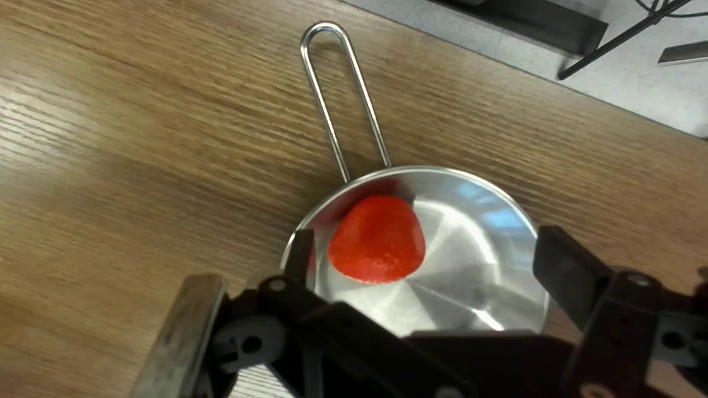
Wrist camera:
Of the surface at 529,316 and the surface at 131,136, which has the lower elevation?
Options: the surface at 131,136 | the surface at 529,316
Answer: the surface at 131,136
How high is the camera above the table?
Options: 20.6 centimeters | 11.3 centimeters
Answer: 20.6 centimeters
